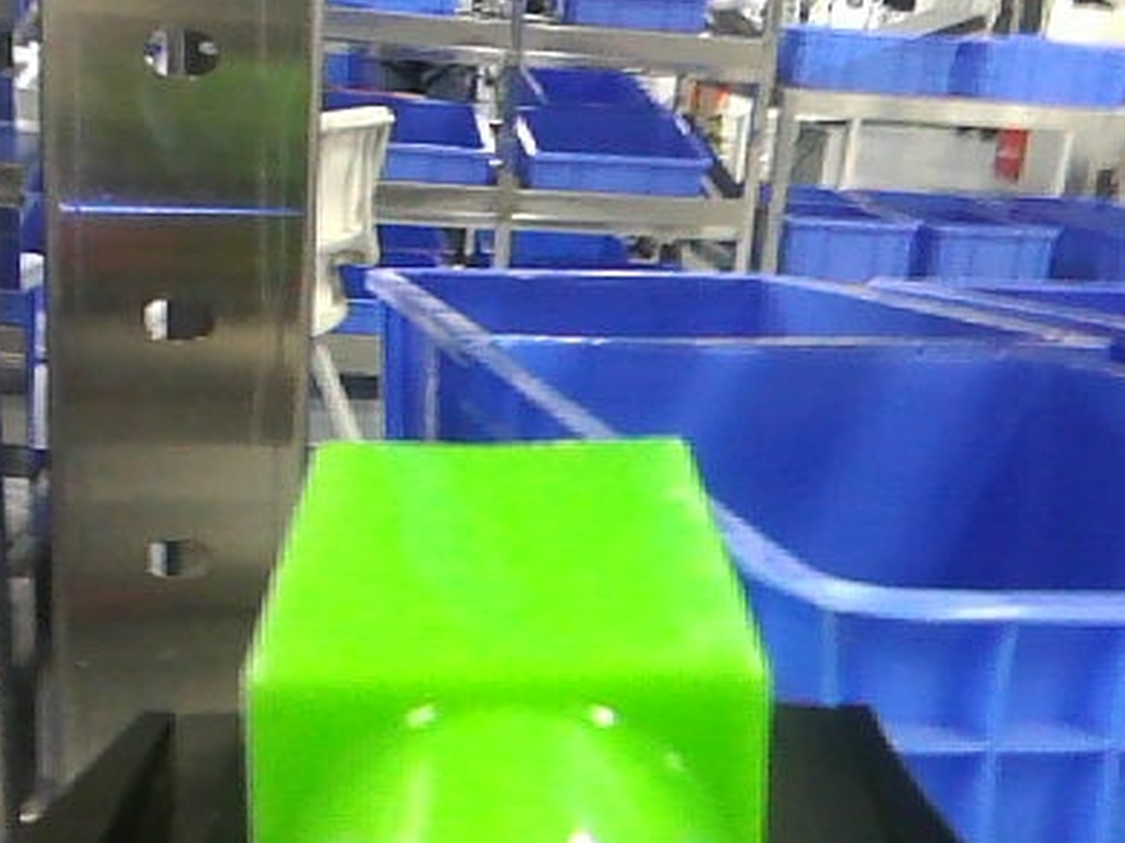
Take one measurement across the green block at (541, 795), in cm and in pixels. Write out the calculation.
True span ~ 3.3 cm
Edges: (252, 798), (767, 794)
Span in pixels = sqrt((767 - 252)**2 + (798 - 794)**2) = 515 px
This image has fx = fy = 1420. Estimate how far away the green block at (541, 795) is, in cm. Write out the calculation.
Distance = focal length * true span / span in pixels = 1420 * 3.3 / 515 = 9.1 cm
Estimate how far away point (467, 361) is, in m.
0.575
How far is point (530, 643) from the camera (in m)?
0.091
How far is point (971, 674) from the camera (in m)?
0.265
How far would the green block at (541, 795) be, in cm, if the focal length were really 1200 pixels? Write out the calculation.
Distance = focal length * true span / span in pixels = 1200 * 3.3 / 515 = 7.7 cm
